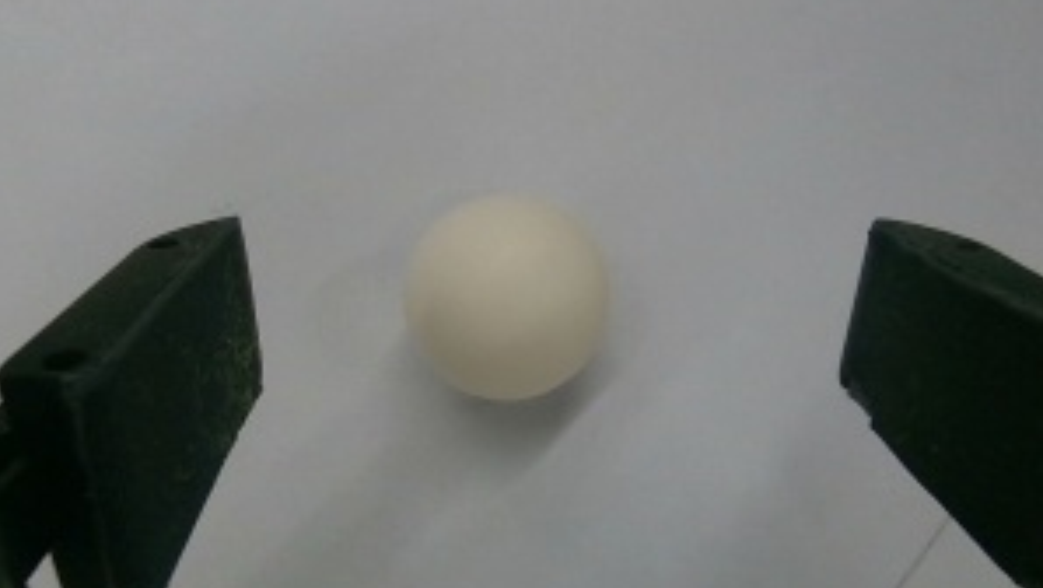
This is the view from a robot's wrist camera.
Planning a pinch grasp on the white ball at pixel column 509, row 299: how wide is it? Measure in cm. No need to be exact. 4
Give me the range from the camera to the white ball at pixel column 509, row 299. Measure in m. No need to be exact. 0.13
